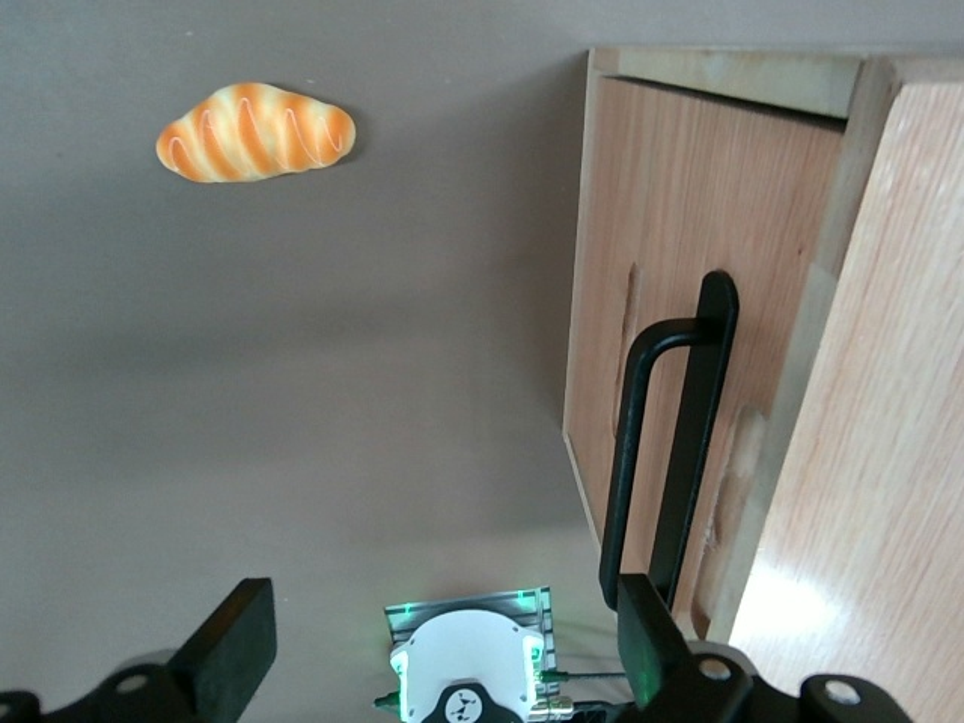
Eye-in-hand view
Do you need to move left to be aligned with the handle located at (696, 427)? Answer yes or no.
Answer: no
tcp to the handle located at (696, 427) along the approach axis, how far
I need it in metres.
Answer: 0.093 metres
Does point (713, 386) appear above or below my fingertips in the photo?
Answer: above
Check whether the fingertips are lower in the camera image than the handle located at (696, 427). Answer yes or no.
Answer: yes
